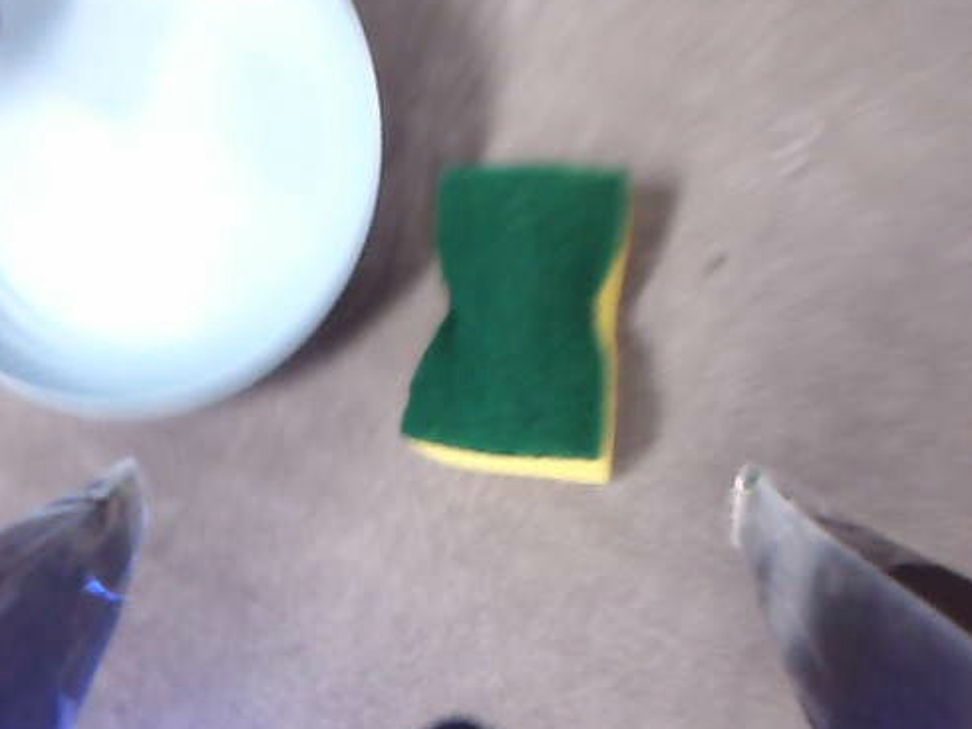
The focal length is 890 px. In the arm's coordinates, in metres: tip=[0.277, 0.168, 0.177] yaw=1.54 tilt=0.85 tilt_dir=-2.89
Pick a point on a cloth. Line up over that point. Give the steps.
Cloth: pixel (521, 320)
Going straight down, the gripper lands at: (595, 623)
Error right in the picture ≈ -0.013 m
Error up in the picture ≈ 0.089 m
Picture right, in the arm's axes = (cos(yaw), sin(yaw)) = (cos(1.54), sin(1.54)) = (0.031, 1.000)
Picture up, in the arm's axes = (-sin(yaw), cos(yaw)) = (-1.000, 0.031)
Move = error right × picture right + error up × picture up = -0.013 × (0.031, 1.000) + 0.089 × (-1.000, 0.031) = (-0.089, -0.010) m
New position = tip + move = (0.277, 0.168) + (-0.089, -0.010) = (0.188, 0.158) m
Length of the move = √((-0.089)² + (-0.010)²) = 0.090 m
Lined up to begin with (within 0.02 m)? 0.090 ≥ 0.02, so no
